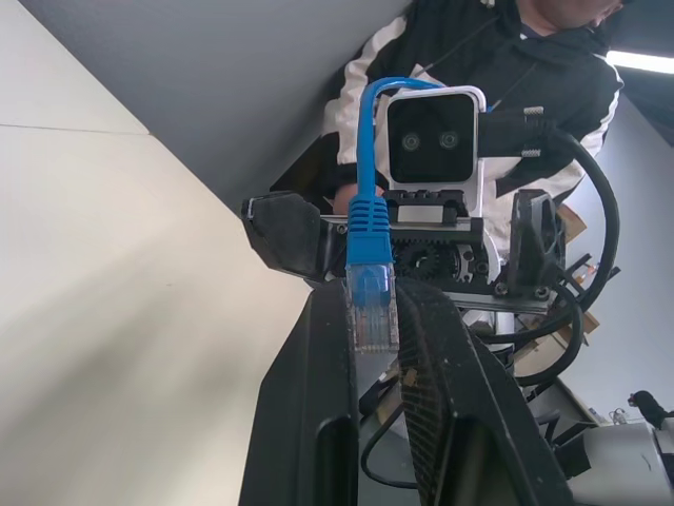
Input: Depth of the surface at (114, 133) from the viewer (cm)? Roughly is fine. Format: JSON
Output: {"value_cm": 50}
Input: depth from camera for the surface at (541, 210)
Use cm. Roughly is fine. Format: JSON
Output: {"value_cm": 16}
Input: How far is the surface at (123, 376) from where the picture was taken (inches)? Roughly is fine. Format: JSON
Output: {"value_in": 11}
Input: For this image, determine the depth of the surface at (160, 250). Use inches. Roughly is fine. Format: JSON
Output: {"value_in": 16}
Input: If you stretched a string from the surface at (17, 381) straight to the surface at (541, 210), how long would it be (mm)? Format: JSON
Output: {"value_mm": 267}
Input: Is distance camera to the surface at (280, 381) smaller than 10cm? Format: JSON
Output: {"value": true}
